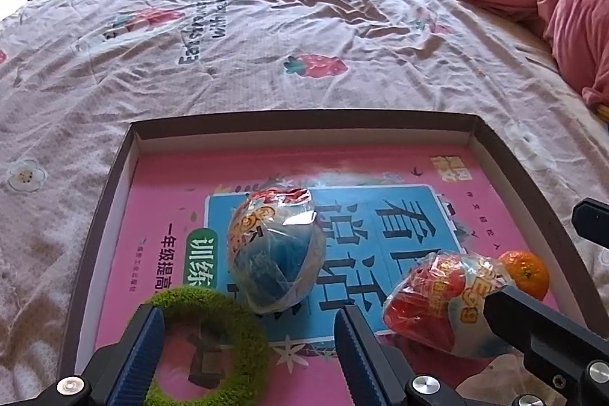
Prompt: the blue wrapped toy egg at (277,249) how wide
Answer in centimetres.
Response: 5 centimetres

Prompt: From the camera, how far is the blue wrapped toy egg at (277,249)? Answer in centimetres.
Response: 16 centimetres

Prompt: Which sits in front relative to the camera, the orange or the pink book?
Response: the orange

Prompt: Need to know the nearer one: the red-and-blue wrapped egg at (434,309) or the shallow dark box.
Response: the red-and-blue wrapped egg

